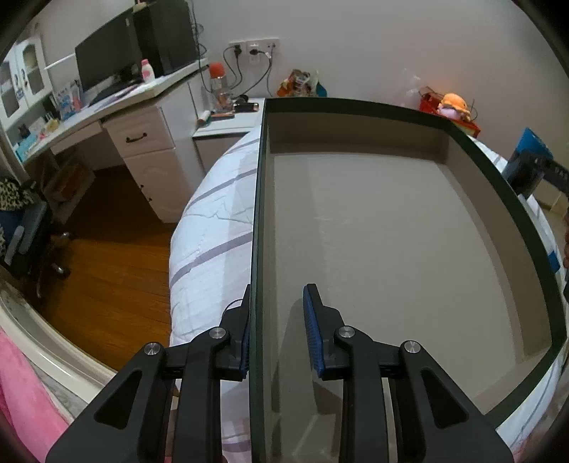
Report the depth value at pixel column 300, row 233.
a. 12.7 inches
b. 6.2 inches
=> b.
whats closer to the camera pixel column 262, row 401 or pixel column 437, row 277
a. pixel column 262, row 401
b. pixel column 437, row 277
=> a.
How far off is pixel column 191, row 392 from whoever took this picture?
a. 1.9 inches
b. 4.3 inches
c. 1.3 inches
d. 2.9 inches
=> a.
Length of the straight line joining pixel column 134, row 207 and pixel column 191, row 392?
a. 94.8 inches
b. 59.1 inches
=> b.
